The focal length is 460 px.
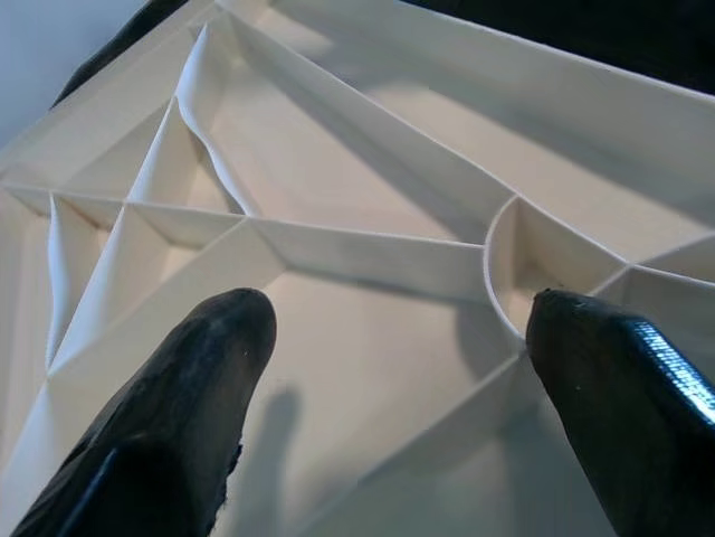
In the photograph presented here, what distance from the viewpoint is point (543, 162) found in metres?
0.155

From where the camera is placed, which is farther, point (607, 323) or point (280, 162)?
point (280, 162)

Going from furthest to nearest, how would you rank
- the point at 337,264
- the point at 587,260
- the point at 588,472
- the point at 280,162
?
the point at 280,162 → the point at 337,264 → the point at 587,260 → the point at 588,472

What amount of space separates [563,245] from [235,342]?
0.087m

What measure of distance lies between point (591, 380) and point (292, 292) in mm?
114

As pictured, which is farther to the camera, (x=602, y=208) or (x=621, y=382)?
(x=602, y=208)

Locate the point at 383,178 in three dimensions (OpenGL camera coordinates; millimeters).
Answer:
(8, 38, -186)

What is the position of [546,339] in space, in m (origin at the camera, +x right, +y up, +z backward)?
(0.037, -0.014, -0.092)

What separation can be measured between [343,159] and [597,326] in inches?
5.92

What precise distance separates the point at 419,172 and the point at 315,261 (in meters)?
0.052

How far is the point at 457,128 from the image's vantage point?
18.1cm

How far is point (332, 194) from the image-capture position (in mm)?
196

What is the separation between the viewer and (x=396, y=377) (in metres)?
0.139

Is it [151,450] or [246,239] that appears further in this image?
[246,239]

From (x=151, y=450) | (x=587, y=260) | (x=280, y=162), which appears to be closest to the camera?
(x=151, y=450)

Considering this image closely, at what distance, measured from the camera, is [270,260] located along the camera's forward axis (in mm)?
170

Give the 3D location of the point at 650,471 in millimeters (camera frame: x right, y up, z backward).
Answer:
(39, -27, -62)

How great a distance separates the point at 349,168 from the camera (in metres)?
0.200

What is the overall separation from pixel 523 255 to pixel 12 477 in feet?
0.555

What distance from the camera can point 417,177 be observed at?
0.572 feet

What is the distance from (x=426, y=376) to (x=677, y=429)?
0.082 metres

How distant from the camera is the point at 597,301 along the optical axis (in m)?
0.081

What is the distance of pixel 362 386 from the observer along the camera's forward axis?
14.2 centimetres
